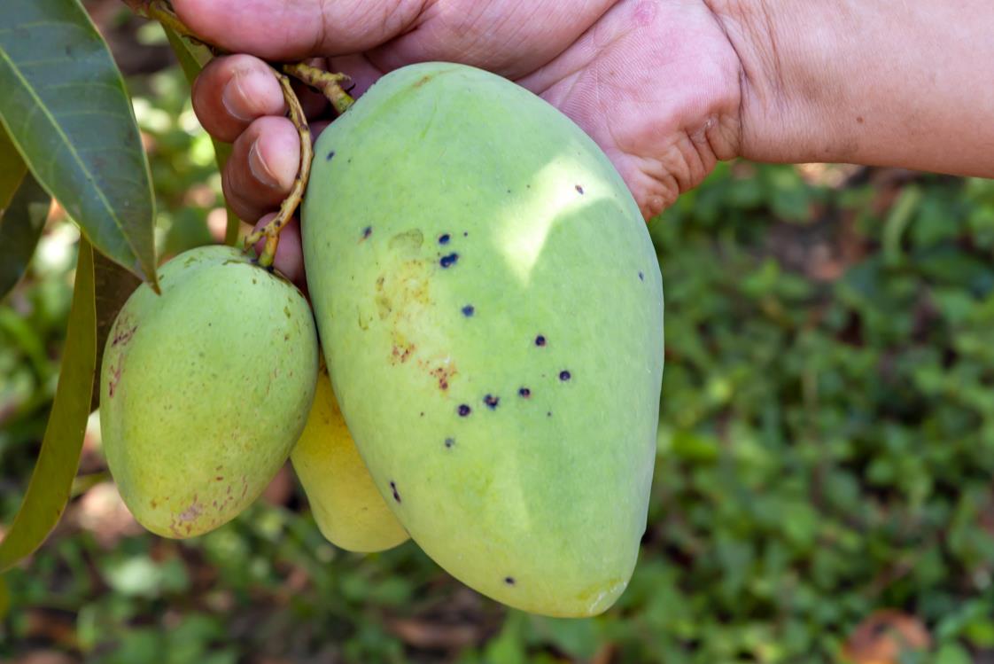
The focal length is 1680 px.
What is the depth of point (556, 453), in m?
0.392
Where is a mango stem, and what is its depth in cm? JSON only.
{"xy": [298, 180], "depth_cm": 44.0}
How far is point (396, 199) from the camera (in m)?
0.408
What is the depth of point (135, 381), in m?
0.406
